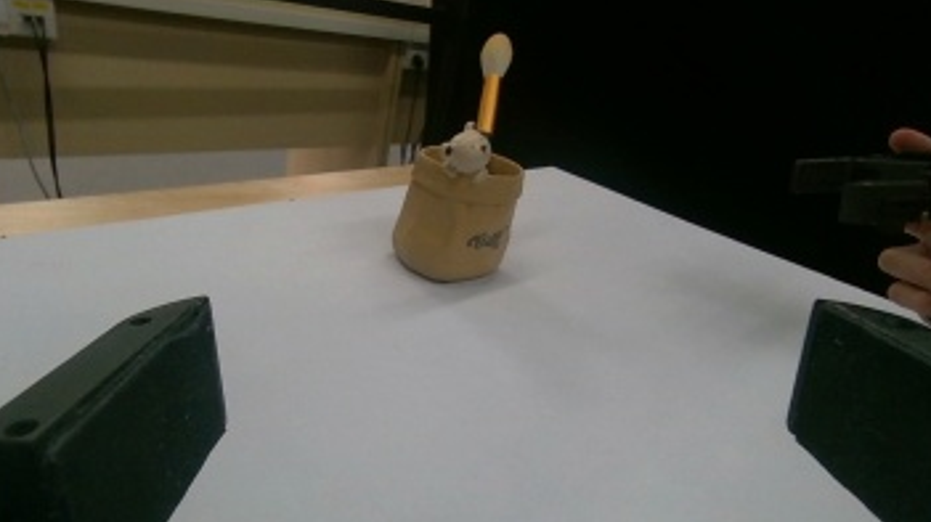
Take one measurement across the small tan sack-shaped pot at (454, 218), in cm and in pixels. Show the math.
True span: about 7.4 cm
Edges: (406, 201), (508, 229)
Span in the image = sqrt((508 - 406)^2 + (229 - 201)^2) = 106 px
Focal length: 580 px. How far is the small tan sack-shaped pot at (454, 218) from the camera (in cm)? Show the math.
Depth = focal length * true span / span in the image = 580 * 7.4 / 106 = 40.5 cm
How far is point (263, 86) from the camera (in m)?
1.67
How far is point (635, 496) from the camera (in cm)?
25.6
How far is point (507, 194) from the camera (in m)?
0.39
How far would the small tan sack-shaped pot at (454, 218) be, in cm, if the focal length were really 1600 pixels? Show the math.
Depth = focal length * true span / span in the image = 1600 * 7.4 / 106 = 111.7 cm
